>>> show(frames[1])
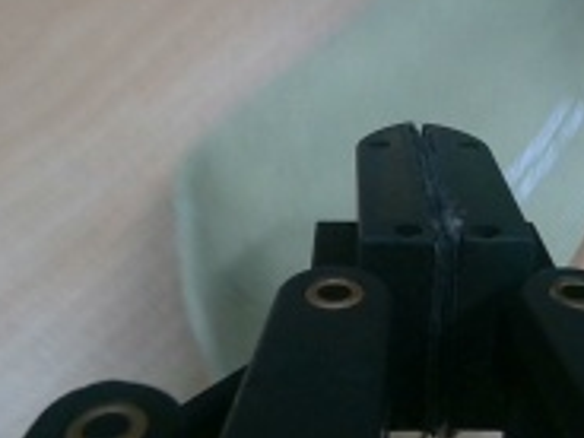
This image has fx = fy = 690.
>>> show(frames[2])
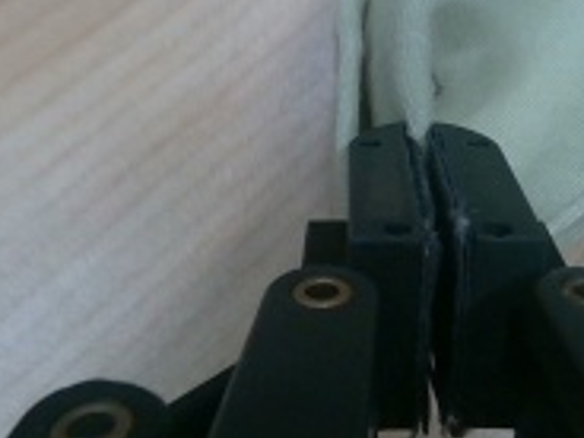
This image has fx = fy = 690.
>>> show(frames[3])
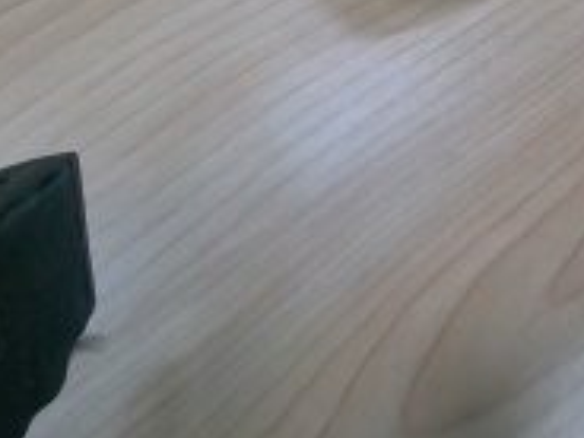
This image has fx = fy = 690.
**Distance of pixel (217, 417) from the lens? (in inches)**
around 4.7 inches

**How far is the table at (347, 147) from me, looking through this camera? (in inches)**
around 5.6 inches

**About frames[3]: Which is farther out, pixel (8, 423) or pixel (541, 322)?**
pixel (541, 322)

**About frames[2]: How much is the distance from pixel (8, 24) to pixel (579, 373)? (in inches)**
around 5.1 inches

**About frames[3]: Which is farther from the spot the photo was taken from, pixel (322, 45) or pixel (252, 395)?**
pixel (322, 45)

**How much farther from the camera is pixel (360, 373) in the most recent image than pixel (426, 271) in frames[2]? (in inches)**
1.7 inches

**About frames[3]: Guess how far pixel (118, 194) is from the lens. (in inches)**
around 5.3 inches

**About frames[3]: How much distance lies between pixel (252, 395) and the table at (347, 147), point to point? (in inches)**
around 2.1 inches

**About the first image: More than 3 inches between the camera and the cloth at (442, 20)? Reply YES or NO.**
YES

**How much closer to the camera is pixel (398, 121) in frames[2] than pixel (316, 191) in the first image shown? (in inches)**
1.5 inches

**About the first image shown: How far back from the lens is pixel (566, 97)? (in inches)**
around 6.5 inches

